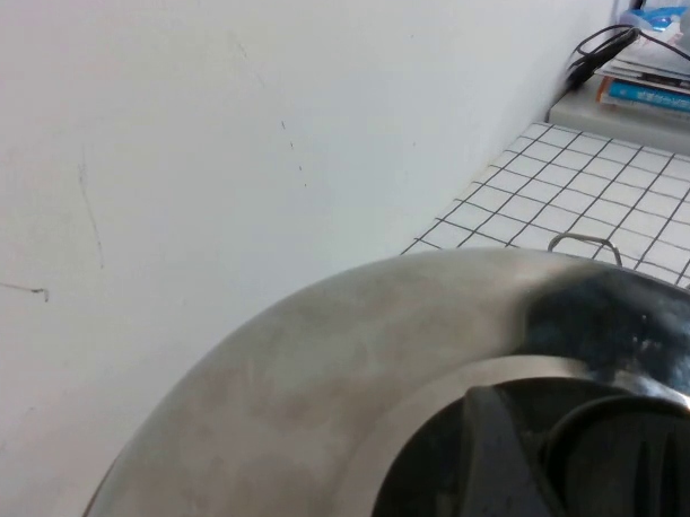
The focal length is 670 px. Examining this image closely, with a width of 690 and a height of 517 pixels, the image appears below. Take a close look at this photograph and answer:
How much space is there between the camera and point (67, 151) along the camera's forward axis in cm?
33.0

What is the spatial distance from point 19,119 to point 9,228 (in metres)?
0.051

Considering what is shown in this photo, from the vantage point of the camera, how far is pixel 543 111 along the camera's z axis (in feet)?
3.188

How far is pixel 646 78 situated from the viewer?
920 mm

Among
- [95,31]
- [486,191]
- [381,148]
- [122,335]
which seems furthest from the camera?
[486,191]

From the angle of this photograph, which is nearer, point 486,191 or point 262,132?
point 262,132

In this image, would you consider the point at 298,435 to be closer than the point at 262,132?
Yes

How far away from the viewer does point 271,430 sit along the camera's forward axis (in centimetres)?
13.1

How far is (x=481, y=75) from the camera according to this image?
74.2 cm

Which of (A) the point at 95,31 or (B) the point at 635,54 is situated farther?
(B) the point at 635,54

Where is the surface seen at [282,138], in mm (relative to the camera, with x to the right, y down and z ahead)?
(-43, -84, 474)

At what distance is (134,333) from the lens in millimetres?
410

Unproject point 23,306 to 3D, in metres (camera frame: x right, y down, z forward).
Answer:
(-0.159, 0.024, 0.337)

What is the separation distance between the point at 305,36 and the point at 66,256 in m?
0.219

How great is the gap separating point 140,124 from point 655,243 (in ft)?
1.838

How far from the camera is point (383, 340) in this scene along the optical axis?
0.478 feet

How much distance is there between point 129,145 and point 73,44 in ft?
0.197

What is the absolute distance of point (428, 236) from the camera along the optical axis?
0.734m

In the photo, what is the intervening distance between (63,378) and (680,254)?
1.954 ft

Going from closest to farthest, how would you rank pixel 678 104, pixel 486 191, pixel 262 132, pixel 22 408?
pixel 22 408 → pixel 262 132 → pixel 486 191 → pixel 678 104

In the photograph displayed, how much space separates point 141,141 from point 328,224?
8.64 inches

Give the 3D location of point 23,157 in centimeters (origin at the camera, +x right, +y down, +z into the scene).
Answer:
(-14.6, -4.6, 31.2)

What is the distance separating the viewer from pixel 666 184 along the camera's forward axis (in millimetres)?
812
